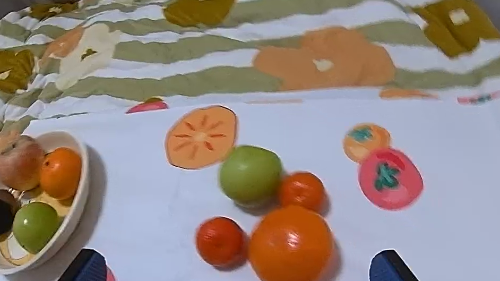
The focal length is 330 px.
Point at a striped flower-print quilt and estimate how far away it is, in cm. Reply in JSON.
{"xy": [234, 38], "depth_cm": 75.4}
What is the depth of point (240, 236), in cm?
24.8
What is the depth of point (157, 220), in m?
0.30
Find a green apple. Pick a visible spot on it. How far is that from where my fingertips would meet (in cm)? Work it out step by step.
Where the fingertips would meet: at (237, 251), depth ≈ 12.9 cm
Green apple: at (251, 173), depth ≈ 25.5 cm
Forward = object depth - fingertip depth = 25.5 - 12.9 = 12.6 cm
Right of the fingertips ≈ 1.3 cm
Down from the fingertips ≈ -2.7 cm
Total distance = √(forward² + right² + down²) = √(12.6² + 1.3² + (-2.7)²) = 13.0 cm
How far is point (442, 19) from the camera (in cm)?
60.7
